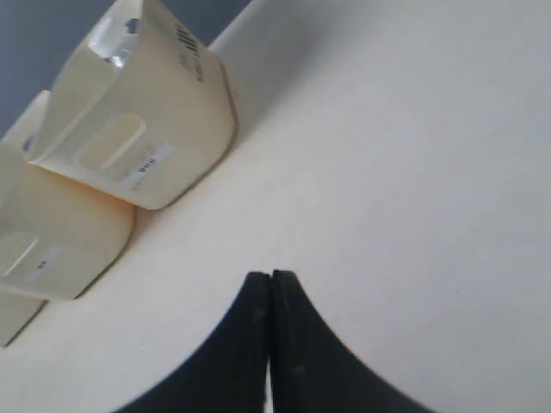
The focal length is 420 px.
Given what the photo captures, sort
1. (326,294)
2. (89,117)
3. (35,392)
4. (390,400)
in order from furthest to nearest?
(35,392) → (89,117) → (326,294) → (390,400)

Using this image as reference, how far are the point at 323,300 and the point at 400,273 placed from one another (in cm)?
5.7

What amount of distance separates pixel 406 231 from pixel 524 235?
66 mm

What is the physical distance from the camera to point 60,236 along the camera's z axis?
18.83 inches

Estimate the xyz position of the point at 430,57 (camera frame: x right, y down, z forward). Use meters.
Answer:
(0.119, -0.100, 0.324)

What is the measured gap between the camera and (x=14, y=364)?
57.6 cm

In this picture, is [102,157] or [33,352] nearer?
[102,157]

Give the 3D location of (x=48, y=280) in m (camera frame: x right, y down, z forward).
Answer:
(-0.266, 0.109, 0.506)

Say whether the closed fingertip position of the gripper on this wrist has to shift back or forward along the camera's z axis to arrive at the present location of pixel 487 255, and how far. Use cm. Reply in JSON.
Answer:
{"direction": "forward", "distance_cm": 10.9}

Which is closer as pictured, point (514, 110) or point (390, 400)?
point (390, 400)

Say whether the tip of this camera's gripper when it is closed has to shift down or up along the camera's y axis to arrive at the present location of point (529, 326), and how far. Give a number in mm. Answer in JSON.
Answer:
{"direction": "down", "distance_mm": 33}

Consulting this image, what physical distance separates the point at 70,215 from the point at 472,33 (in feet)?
1.404

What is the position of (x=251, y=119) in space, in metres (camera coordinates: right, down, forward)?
(-0.024, -0.075, 0.461)

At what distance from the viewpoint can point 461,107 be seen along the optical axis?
0.284 m

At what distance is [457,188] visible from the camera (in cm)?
25.9

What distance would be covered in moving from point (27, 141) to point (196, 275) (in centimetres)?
42.6

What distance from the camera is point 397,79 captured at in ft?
1.106

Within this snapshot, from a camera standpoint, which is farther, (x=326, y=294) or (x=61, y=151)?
(x=61, y=151)

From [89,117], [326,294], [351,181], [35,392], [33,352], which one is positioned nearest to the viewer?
[326,294]

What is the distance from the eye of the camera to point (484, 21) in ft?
1.001

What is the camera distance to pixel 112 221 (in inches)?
19.95

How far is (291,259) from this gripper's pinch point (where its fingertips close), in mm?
205

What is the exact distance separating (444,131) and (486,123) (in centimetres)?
2.6

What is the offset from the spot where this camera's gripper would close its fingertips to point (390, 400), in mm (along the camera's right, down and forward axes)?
(17, -1, -58)

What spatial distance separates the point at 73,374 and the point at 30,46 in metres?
0.658

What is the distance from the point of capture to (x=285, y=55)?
476 millimetres

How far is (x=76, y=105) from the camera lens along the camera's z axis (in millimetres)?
542
